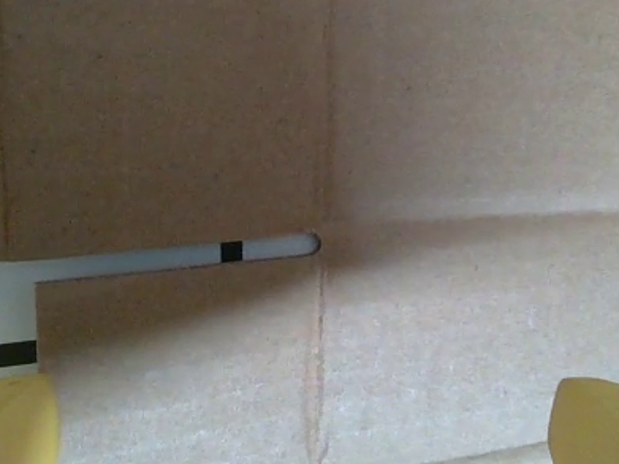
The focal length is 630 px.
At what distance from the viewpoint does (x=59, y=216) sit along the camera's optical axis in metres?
0.098

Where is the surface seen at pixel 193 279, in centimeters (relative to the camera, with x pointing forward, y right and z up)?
(10.8, -2.0, -0.8)

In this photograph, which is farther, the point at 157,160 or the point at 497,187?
the point at 497,187

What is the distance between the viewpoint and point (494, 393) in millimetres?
139

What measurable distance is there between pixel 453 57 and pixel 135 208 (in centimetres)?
6.4

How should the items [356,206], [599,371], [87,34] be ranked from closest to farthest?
[87,34] < [356,206] < [599,371]

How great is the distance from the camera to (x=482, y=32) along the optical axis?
0.116 metres

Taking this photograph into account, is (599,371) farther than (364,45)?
Yes

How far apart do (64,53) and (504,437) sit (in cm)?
11.9

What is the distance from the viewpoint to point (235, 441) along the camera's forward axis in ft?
0.392

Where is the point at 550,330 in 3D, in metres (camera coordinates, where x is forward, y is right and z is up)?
(0.140, 0.052, -0.021)

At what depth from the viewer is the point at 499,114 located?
0.121 m

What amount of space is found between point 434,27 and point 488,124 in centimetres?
2.2

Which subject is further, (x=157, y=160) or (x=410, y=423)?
(x=410, y=423)

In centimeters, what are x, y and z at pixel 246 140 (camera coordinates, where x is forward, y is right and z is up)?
(10.5, -1.1, 1.6)

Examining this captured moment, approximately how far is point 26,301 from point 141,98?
37 millimetres

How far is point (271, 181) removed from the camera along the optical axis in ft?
0.357

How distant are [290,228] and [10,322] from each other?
0.049 meters

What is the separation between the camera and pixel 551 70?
0.404 feet

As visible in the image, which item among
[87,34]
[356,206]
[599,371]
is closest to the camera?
[87,34]

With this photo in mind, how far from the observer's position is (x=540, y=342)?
0.458ft

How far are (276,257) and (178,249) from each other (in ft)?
0.058

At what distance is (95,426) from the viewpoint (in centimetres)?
10.9
